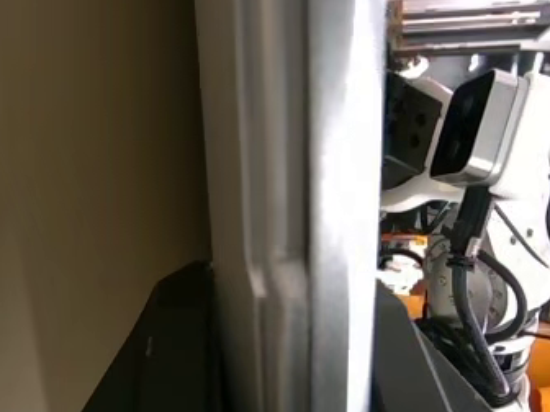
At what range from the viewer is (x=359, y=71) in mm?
59

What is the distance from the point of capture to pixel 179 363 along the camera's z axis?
2.61 inches

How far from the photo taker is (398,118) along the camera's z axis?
29.6 centimetres

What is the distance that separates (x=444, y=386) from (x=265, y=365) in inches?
0.85

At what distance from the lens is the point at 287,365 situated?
0.060 meters

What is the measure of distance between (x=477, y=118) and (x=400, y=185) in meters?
0.056

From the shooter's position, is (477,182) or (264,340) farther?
(477,182)

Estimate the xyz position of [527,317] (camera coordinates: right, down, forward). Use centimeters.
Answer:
(13.1, 5.9, 35.3)

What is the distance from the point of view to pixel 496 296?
1.164ft

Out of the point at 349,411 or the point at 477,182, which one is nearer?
the point at 349,411

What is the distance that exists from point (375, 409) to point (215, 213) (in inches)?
1.02

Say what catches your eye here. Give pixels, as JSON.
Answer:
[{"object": "laptop", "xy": [280, 154]}]

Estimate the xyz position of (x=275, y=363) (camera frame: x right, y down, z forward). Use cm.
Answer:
(0.0, 1.5, 6.0)

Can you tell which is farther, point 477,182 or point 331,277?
point 477,182

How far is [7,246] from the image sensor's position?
0.100 metres

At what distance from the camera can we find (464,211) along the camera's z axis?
0.945 feet

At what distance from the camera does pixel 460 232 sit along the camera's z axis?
301 millimetres

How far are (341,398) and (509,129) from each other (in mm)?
211
